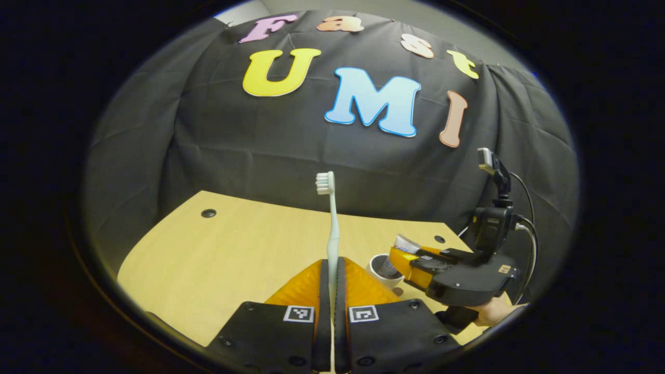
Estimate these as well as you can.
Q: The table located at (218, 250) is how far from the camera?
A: approximately 36.5 cm
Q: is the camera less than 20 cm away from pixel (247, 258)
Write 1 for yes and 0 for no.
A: 0
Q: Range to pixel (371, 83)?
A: approximately 59.1 cm
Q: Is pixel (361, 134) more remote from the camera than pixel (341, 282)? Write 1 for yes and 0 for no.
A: 1
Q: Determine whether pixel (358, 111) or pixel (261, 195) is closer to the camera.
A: pixel (358, 111)
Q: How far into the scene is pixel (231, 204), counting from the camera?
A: approximately 61.2 cm
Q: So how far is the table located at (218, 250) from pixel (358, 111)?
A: approximately 78.6 cm
